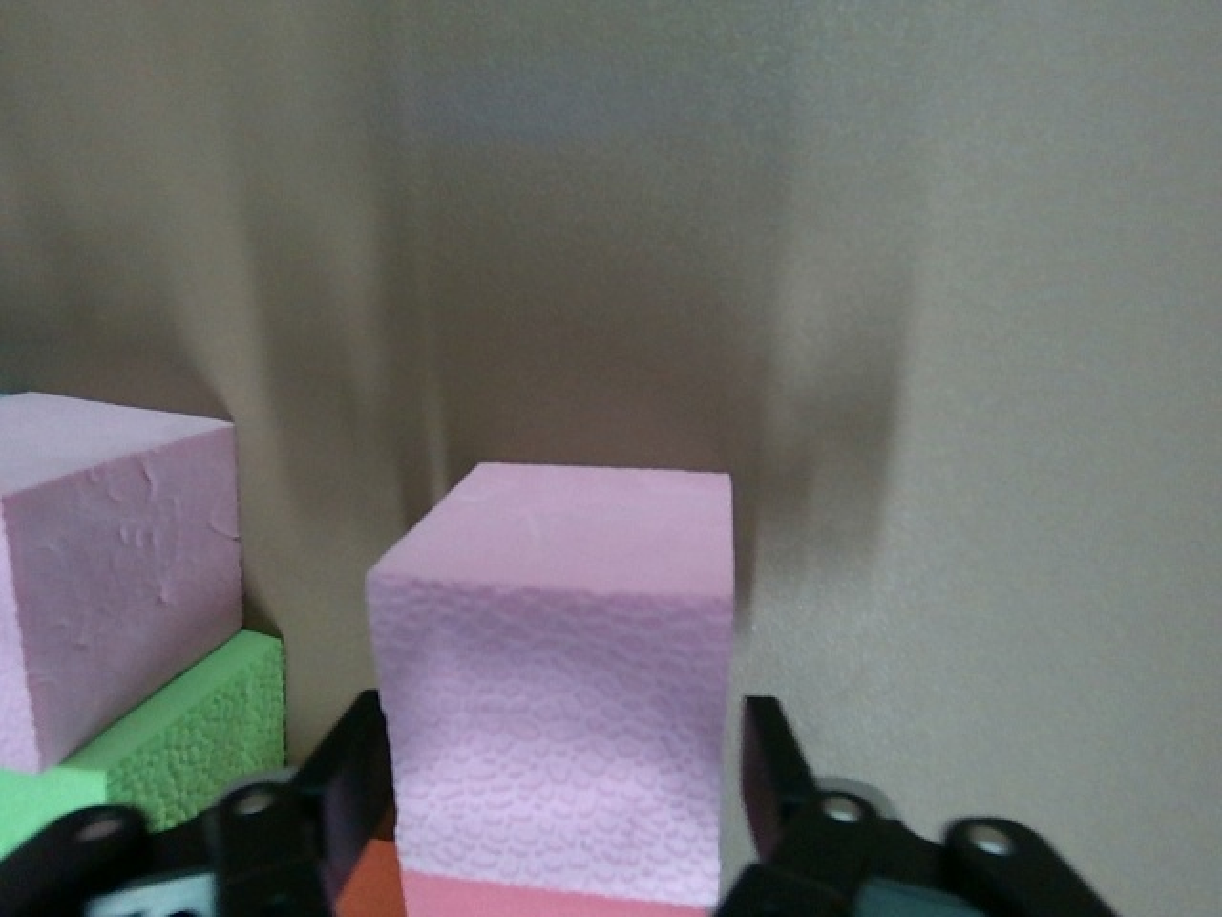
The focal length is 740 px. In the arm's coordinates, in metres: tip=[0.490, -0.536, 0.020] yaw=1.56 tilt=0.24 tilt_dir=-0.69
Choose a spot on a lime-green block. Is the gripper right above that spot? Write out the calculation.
Lime-green block: at (210, 730)
Where the gripper would land: (570, 746)
Gap right in the image: about -0.090 m
Gap up in the image: about -0.004 m
Image right, in the arm's axes = (cos(yaw), sin(yaw)) = (cos(1.56), sin(1.56)) = (0.011, 1.000)
Image up, in the arm's axes = (-sin(yaw), cos(yaw)) = (-1.000, 0.011)
Move = gap right * image right + gap up * image up = -0.090 * (0.011, 1.000) + (-0.004) * (-1.000, 0.011) = (0.003, -0.090) m
Goal = tip + move = (0.490, -0.536) + (0.003, -0.090) = (0.493, -0.626) m
Length of the move = sqrt(0.003^2 + (-0.090)^2) = 0.090 m
Lined up (within 0.02 m)? 0.090 >= 0.02, so no
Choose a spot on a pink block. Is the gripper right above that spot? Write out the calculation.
Pink block: at (121, 577)
Where the gripper would land: (570, 746)
Gap right in the image: about -0.094 m
Gap up in the image: about 0.041 m
Image right, in the arm's axes = (cos(yaw), sin(yaw)) = (cos(1.56), sin(1.56)) = (0.011, 1.000)
Image up, in the arm's axes = (-sin(yaw), cos(yaw)) = (-1.000, 0.011)
Move = gap right * image right + gap up * image up = -0.094 * (0.011, 1.000) + 0.041 * (-1.000, 0.011) = (-0.042, -0.094) m
Goal = tip + move = (0.490, -0.536) + (-0.042, -0.094) = (0.448, -0.630) m
Length of the move = sqrt((-0.042)^2 + (-0.094)^2) = 0.103 m
Lined up (within 0.02 m)? 0.103 >= 0.02, so no
